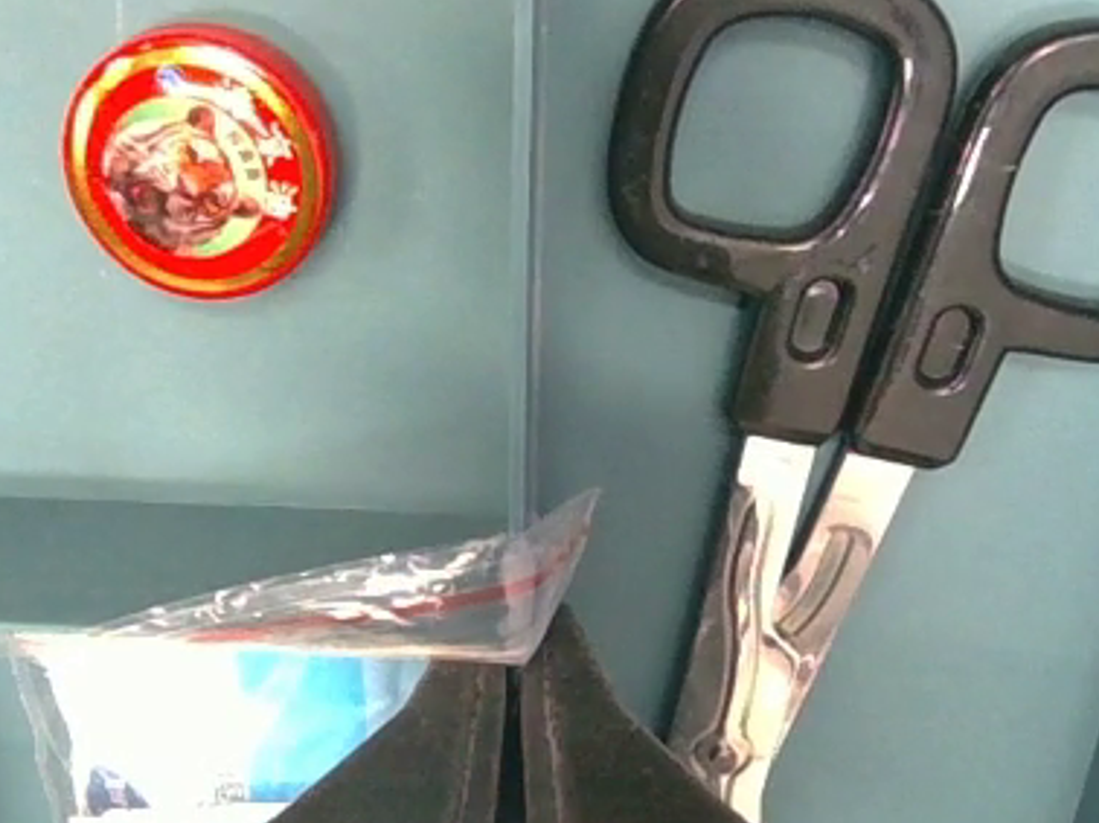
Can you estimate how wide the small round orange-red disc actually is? Around 2.5 cm across.
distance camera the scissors 12.8 cm or so.
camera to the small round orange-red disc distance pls The camera is 12.1 cm from the small round orange-red disc.
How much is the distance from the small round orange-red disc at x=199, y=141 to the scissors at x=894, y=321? They're about 7.1 cm apart.
